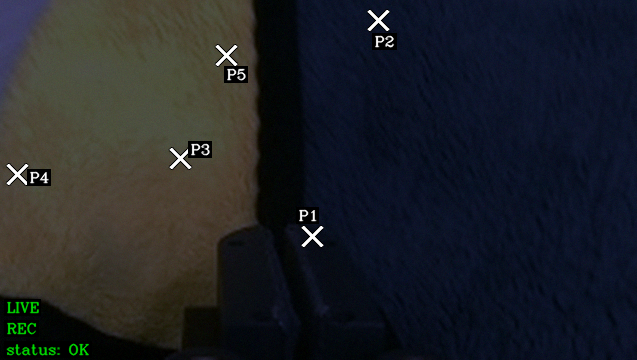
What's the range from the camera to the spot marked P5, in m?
0.148
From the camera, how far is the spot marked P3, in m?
0.124
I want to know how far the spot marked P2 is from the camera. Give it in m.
0.169
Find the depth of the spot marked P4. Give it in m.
0.110
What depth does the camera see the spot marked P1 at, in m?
0.098
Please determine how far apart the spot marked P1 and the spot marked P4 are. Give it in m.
0.061
